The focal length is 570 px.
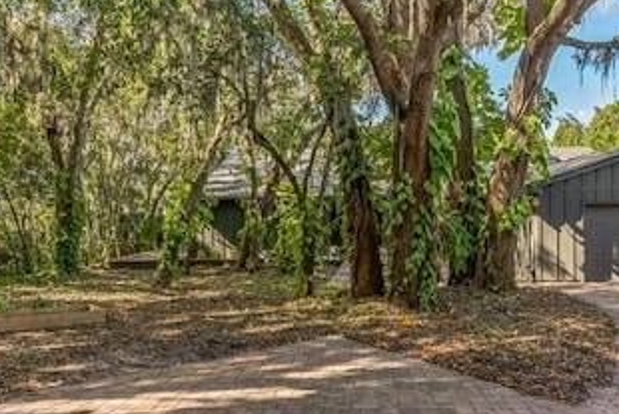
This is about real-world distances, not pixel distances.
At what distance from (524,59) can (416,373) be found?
6087mm

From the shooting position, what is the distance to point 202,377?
5.21 metres

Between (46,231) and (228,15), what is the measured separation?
9281 millimetres

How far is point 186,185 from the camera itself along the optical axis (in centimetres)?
1051

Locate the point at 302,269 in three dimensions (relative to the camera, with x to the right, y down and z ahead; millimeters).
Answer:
(-53, 979, 9044)

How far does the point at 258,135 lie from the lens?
329 inches

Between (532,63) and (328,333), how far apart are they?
557 cm

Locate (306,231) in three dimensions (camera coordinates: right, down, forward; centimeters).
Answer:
(1, 38, 898)

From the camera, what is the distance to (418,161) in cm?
740

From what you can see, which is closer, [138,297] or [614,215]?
[138,297]

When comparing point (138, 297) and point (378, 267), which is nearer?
point (378, 267)

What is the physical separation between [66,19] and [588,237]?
1192 centimetres

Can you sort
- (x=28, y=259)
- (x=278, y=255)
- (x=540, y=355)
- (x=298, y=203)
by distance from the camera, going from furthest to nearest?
(x=28, y=259) > (x=278, y=255) > (x=298, y=203) > (x=540, y=355)

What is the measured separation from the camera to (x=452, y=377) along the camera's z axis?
16.3 ft

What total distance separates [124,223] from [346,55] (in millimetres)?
12664

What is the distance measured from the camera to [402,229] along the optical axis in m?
7.54

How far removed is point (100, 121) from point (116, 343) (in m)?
10.6

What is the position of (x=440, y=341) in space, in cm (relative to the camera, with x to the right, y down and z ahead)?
(146, 147, 608)

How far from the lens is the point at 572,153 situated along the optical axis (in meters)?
18.9

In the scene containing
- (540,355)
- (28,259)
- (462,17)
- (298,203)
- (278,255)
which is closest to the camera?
(540,355)

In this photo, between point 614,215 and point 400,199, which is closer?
point 400,199

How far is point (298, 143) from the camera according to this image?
30.2 feet

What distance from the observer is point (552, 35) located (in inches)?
338
